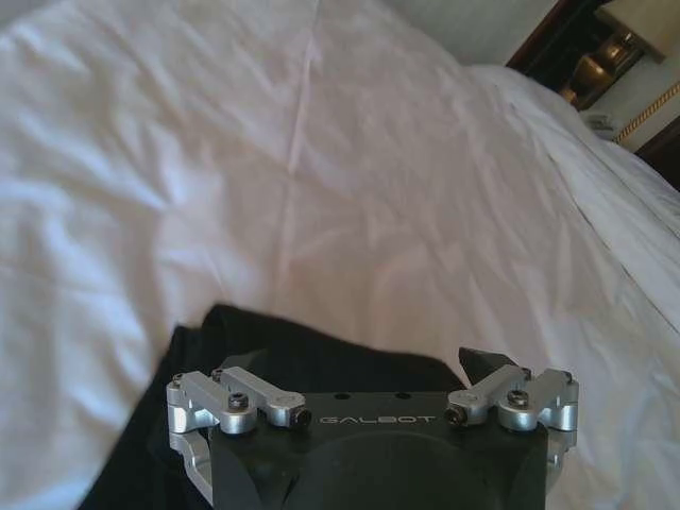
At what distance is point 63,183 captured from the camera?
30.8 cm

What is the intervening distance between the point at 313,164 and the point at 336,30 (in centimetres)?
52.0

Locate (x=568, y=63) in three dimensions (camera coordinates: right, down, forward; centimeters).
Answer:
(172.7, -151.2, 317.1)

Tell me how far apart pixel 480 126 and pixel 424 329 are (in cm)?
71.2

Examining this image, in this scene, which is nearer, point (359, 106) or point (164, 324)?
point (164, 324)

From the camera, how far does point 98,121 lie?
0.36 metres

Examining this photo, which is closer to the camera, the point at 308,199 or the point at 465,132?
the point at 308,199

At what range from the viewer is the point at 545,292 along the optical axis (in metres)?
0.64

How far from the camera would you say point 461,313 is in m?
0.48

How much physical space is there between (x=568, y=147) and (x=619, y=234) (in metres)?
0.34

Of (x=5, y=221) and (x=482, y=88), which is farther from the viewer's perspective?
(x=482, y=88)

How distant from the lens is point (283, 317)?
328 mm

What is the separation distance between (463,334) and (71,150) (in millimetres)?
406

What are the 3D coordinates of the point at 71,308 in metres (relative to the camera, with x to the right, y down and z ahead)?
(-0.172, 0.030, 0.264)

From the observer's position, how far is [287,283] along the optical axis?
35.1 centimetres

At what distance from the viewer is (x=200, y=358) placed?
26.6 centimetres

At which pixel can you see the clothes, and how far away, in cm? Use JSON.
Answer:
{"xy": [266, 335], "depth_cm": 30.2}

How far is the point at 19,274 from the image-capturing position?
0.26m
